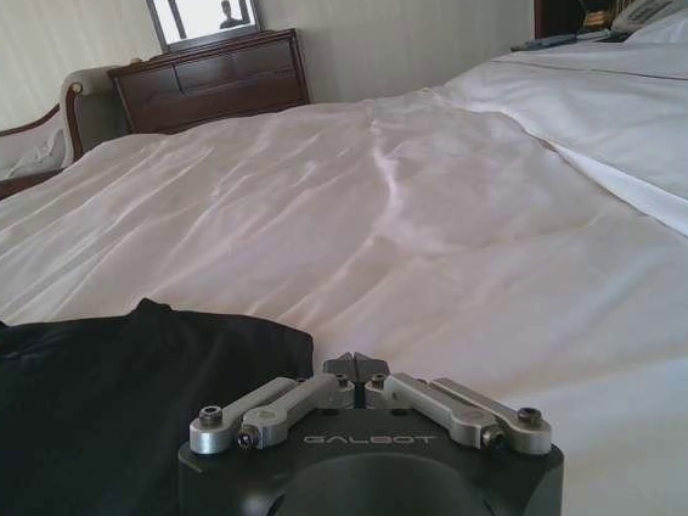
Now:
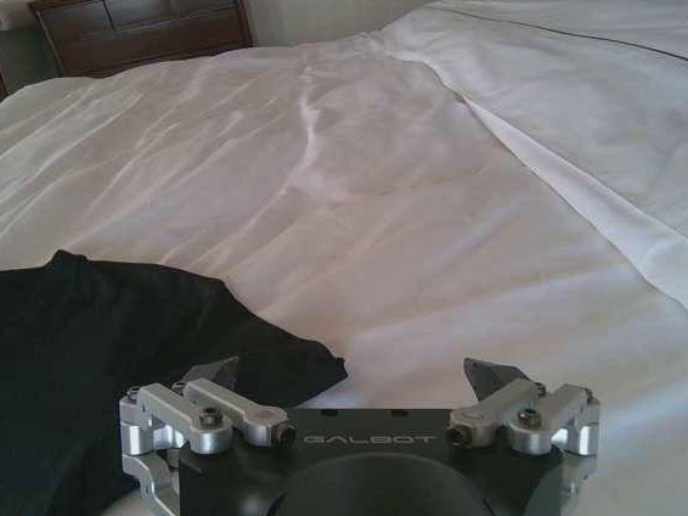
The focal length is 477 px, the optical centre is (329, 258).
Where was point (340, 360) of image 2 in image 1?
hidden
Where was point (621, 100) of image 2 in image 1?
out of view
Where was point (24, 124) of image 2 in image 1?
[102, 176]
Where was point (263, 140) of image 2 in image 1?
[341, 190]
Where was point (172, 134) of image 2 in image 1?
[246, 184]
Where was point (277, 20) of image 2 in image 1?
[333, 80]
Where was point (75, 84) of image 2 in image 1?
[148, 140]
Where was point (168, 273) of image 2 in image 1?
[255, 324]
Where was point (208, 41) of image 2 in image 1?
[268, 101]
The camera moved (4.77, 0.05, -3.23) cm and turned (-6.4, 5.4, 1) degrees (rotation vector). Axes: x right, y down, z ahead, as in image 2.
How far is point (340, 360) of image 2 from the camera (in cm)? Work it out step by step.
In image 1: hidden, so can't triangulate
Estimated depth ≈ 29.9 cm
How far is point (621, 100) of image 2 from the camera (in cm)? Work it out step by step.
In image 1: out of view, so can't triangulate
Estimated depth ≈ 45.3 cm
